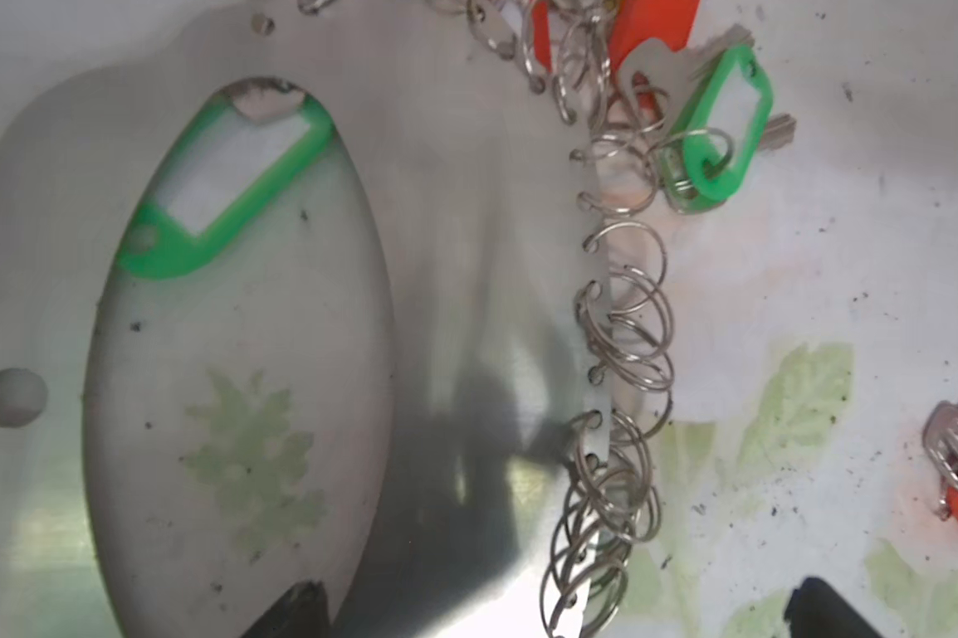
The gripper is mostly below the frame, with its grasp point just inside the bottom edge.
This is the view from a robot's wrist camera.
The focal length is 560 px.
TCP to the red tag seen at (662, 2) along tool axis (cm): 10.8
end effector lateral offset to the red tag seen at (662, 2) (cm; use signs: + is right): +2.9
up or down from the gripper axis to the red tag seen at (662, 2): up
